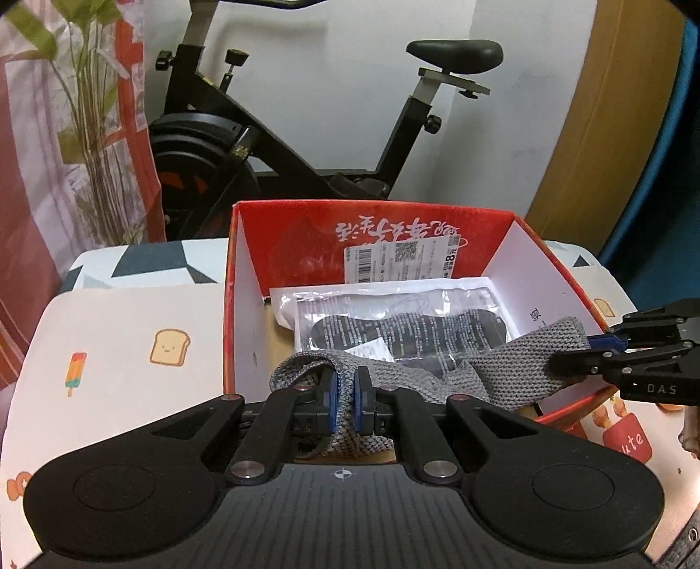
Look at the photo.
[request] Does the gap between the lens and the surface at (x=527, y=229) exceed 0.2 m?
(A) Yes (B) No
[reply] A
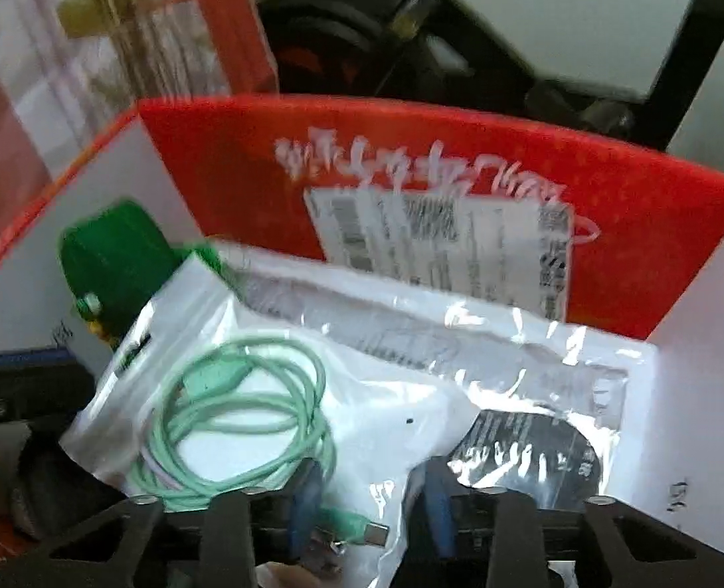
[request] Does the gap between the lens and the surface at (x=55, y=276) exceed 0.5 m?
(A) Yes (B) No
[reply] B
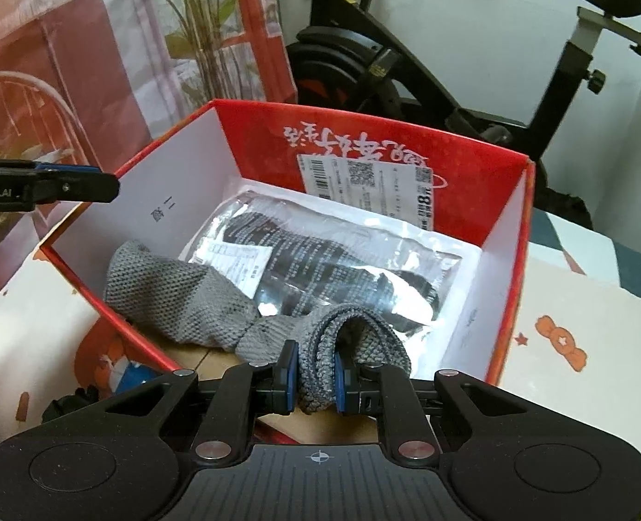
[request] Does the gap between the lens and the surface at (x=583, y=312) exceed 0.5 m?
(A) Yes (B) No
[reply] B
